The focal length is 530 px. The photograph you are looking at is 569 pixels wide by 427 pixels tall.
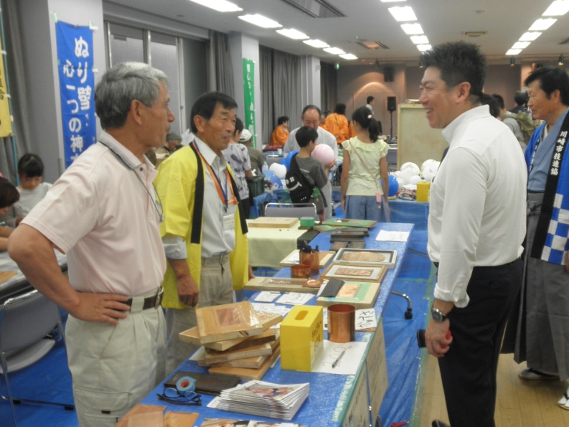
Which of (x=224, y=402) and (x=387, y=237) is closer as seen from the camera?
(x=224, y=402)

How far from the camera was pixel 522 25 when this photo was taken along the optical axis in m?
9.50

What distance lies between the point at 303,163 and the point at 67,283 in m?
3.49

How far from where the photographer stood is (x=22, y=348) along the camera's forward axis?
284cm

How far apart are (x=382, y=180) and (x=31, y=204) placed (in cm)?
293

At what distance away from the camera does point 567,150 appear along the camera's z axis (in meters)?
2.53

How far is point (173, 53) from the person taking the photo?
897cm

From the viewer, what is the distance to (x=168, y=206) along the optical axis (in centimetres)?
218

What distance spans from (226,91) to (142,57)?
2.00 metres

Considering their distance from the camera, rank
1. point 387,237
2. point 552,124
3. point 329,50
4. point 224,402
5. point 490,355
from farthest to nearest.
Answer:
point 329,50, point 387,237, point 552,124, point 490,355, point 224,402

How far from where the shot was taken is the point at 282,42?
11.4 m

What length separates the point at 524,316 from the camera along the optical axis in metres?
2.87

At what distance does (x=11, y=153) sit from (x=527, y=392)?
498 centimetres

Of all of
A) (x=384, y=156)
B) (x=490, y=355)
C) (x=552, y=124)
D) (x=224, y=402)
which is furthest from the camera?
(x=384, y=156)

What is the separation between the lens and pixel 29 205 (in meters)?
4.32

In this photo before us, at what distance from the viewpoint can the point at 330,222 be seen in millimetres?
3763

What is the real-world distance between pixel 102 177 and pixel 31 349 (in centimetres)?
190

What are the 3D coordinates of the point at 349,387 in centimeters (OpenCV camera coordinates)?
(19, 51, 156)

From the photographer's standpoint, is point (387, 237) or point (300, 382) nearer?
point (300, 382)

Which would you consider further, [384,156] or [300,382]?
[384,156]

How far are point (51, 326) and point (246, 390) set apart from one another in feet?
6.27

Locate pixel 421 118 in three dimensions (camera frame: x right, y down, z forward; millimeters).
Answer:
(1674, -1156, 6424)

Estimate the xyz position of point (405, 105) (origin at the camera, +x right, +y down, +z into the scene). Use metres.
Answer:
(1.44, -1.28, 6.29)
